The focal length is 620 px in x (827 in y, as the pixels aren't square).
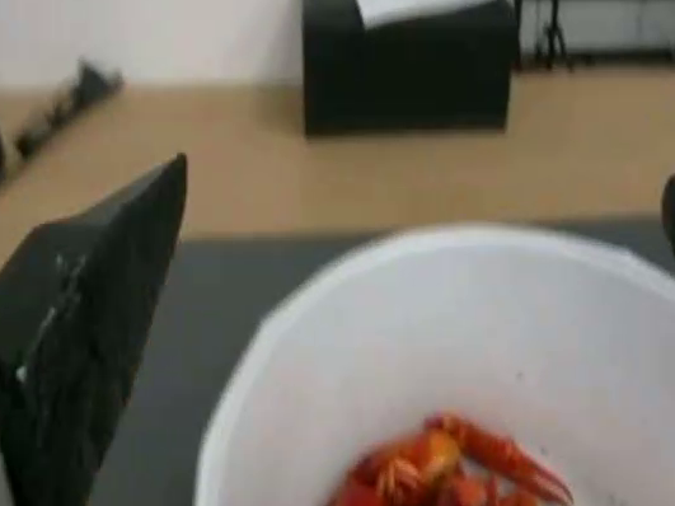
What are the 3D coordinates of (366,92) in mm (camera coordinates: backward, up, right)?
(-574, 114, 28)

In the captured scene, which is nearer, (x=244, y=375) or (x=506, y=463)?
(x=244, y=375)

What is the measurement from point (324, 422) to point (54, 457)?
20.7cm

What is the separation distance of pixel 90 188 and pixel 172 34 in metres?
0.193

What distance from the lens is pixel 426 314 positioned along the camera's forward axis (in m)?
0.305

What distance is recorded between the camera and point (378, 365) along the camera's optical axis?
30.1 centimetres

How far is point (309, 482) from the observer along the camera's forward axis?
27.8 centimetres

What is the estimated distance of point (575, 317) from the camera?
0.292m

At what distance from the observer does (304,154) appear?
58.0cm

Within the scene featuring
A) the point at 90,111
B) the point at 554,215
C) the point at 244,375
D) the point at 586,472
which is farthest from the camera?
the point at 90,111

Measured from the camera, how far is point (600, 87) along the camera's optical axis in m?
0.689

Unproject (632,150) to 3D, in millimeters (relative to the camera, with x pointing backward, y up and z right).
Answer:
(-579, 74, 286)

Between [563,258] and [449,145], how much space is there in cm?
30.6

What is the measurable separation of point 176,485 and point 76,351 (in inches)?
10.34

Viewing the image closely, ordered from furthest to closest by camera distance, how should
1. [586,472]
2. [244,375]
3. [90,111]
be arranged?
[90,111]
[586,472]
[244,375]

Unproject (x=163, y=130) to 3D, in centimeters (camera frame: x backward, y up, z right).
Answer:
(-61.7, 9.2, -17.1)

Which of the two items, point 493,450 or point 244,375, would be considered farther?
point 493,450

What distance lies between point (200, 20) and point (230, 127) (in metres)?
0.115

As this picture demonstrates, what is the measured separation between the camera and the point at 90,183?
1.801ft

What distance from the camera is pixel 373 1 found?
0.558 m

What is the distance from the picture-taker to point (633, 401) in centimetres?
27.6

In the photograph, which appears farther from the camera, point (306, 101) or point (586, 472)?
point (306, 101)

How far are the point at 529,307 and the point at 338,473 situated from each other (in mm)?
109
